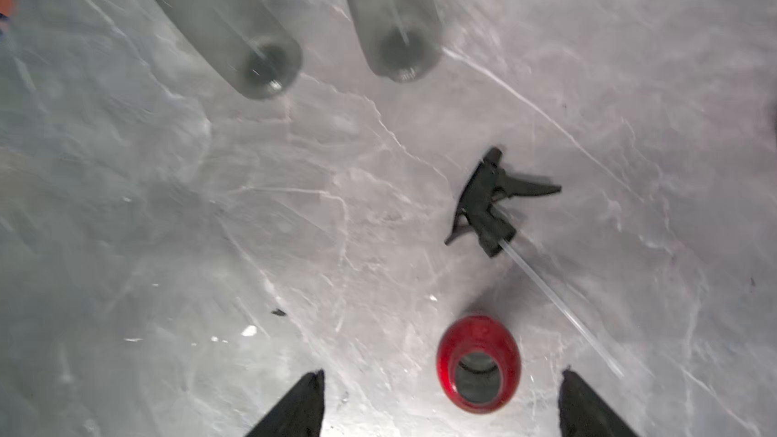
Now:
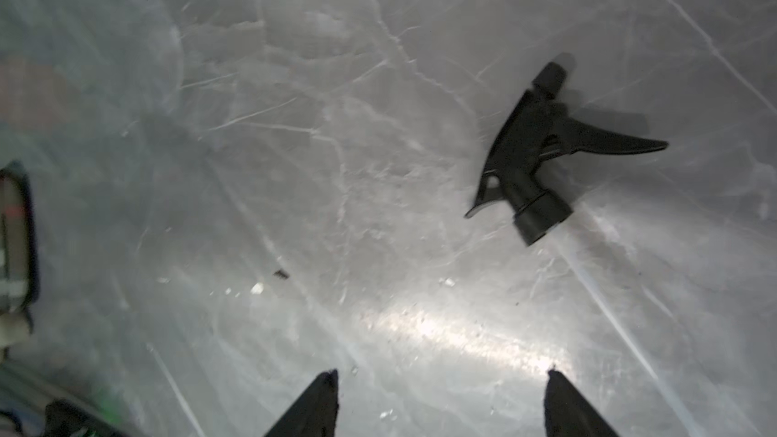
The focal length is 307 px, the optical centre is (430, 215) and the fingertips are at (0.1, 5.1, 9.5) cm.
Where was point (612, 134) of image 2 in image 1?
[533, 184]
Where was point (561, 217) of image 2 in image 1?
[508, 234]
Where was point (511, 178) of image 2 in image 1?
[475, 212]
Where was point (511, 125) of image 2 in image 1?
[472, 181]
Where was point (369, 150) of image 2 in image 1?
[369, 204]
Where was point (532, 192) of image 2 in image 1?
[489, 219]
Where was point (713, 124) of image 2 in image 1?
[584, 180]
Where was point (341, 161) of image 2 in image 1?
[346, 213]
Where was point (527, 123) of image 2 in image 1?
[482, 180]
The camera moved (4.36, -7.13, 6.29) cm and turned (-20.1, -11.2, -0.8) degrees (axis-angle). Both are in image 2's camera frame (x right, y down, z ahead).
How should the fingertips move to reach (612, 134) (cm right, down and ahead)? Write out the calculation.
Match in image 1: (533, 184)
Lens distortion: small
With the camera's turn undone = (533, 184) rotated by (20.1, 11.2, 0.8) degrees = (624, 59)
Shift in y = 59 − 134 = -75 px
Pixels from centre = 59 − 215 = -156 px
Depth = (focal length × move down − pixels from centre × move ahead) ÷ shift = (307 × (-7.13) − (-156) × 6.29) ÷ (-75) = (-2188.91 − (-981.24)) ÷ (-75) = -1207.67 ÷ (-75) = 16.1 cm
Right of the camera ≈ 9.5 cm
Down from the camera ≈ -3.9 cm
Offset = (right, down, depth) − fingertips = (9.5, -3.9, 16.1) − (0.1, 5.1, 9.5) = (9.4, -9.0, 6.6) cm
Between the fingers? no
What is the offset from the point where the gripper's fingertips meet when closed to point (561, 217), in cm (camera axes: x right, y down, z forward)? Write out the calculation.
Match in image 1: (508, 234)
Lens distortion: small
With the camera's turn undone = (508, 234) rotated by (20.1, 11.2, 0.8) degrees = (582, 122)
Shift in y = 122 − 217 = -95 px
Pixels from centre = 122 − 215 = -93 px
Depth = (focal length × move down − pixels from centre × move ahead) ÷ shift = (307 × (-7.13) − (-93) × 6.29) ÷ (-95) = (-2188.91 − (-584.97)) ÷ (-95) = -1603.94 ÷ (-95) = 16.9 cm
Right of the camera = (x − centre x) × depth ÷ focal length = (561 − 430) × 16.9 ÷ 307 = 7.2 cm
Down from the camera = (y − centre y) × depth ÷ focal length = (217 − 215) × 16.9 ÷ 307 = 0.1 cm
Offset = (right, down, depth) − fingertips = (7.2, 0.1, 16.9) − (0.1, 5.1, 9.5) = (7.1, -5.0, 7.4) cm
Between the fingers? no
